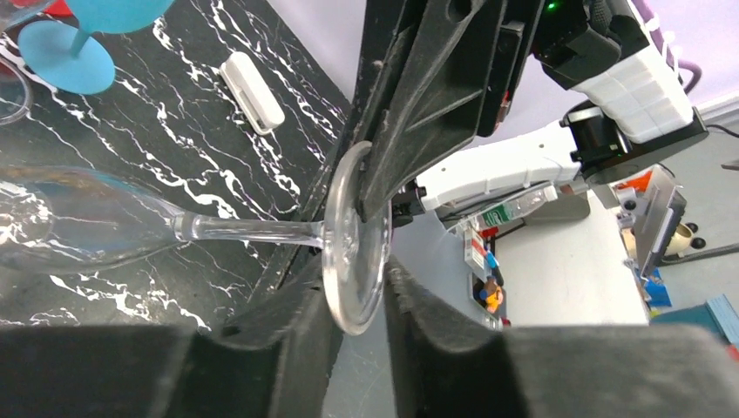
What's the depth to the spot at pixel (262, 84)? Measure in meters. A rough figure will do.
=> 0.50
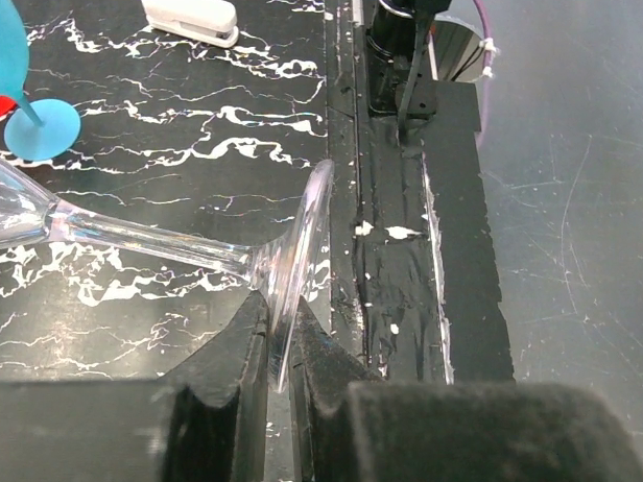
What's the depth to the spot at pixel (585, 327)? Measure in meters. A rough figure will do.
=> 0.40
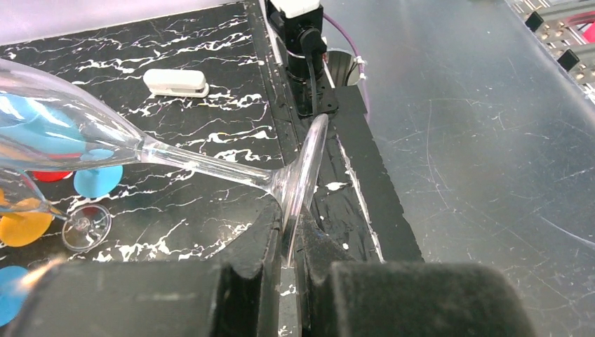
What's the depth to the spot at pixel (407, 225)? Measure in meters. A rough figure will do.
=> 0.42
